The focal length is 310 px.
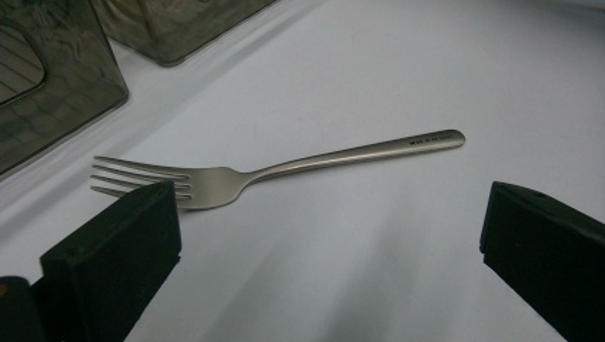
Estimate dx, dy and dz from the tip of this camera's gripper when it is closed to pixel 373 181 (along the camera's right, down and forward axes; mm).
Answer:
(28, -2, 52)

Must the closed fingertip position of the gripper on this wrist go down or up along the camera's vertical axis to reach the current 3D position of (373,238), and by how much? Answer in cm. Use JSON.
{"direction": "down", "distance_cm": 2.4}

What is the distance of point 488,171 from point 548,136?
0.061 meters

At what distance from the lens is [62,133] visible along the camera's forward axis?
160mm

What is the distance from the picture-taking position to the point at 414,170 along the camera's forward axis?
17.3 centimetres

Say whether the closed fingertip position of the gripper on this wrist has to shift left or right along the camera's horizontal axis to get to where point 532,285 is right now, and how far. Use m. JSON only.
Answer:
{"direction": "right", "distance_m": 0.045}

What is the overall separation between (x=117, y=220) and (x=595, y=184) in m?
0.237

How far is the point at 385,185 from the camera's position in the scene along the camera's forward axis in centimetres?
16.5

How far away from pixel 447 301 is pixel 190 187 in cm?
12.7

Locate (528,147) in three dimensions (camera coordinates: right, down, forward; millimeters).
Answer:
(141, -15, 192)

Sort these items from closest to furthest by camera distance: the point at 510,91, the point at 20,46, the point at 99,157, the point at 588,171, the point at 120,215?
1. the point at 120,215
2. the point at 20,46
3. the point at 99,157
4. the point at 588,171
5. the point at 510,91

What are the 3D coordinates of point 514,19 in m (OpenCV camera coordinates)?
(0.200, -0.144, 0.290)

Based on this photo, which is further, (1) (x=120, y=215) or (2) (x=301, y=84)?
(2) (x=301, y=84)

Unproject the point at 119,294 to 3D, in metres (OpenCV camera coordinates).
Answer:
(-0.037, 0.025, 0.062)

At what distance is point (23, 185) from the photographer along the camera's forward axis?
0.147 m

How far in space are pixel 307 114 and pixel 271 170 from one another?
0.050 m

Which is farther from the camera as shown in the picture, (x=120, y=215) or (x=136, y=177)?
(x=136, y=177)

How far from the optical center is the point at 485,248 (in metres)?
0.086

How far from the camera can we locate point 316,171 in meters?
0.167

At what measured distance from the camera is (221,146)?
17.2cm

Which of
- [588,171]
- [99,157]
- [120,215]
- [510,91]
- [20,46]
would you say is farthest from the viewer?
[510,91]

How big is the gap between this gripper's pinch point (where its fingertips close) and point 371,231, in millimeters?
47

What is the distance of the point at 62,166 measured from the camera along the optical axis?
0.155m

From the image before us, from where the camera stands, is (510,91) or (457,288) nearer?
(457,288)

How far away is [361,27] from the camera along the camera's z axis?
0.850 ft

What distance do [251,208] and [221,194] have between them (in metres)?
0.016

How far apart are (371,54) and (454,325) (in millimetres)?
189
